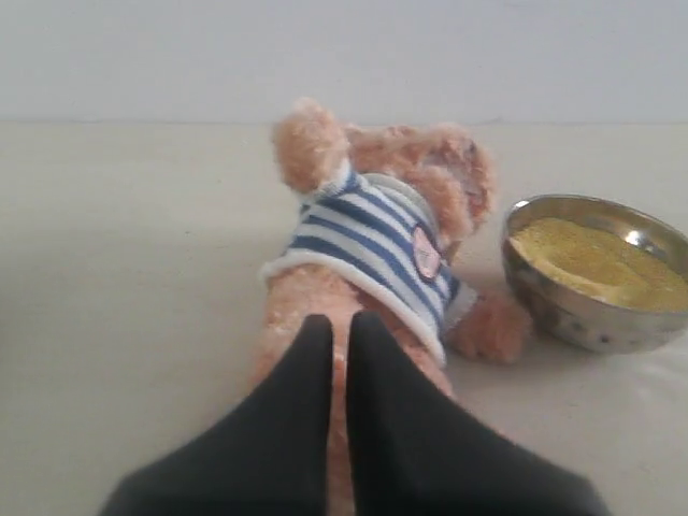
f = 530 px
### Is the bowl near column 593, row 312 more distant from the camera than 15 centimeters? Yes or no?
Yes.

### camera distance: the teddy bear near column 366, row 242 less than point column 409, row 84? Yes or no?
Yes.

